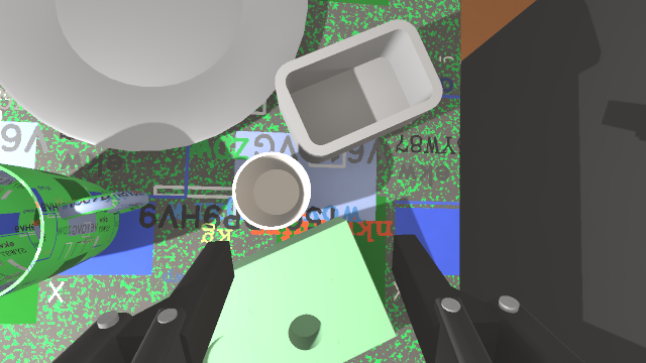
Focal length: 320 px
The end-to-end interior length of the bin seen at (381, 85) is 10 centimetres.
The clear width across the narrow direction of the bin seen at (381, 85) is 6 centimetres.
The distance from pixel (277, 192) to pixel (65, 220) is 14 centimetres.
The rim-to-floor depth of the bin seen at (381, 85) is 5 centimetres.
